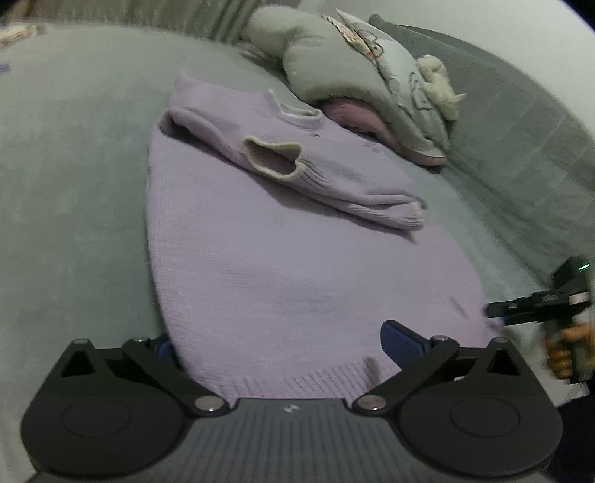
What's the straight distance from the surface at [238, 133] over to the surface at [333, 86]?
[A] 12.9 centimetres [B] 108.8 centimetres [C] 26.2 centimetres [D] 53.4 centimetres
[D]
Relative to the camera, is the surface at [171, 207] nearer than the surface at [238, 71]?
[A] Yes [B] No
[A]
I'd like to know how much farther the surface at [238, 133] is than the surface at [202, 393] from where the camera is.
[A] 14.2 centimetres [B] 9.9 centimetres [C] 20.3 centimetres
[C]
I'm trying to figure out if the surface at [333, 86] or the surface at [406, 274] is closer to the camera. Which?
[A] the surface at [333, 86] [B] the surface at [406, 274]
[B]
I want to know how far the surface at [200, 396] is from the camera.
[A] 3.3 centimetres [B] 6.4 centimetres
[B]
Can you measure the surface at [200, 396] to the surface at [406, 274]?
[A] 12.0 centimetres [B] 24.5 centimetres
[B]
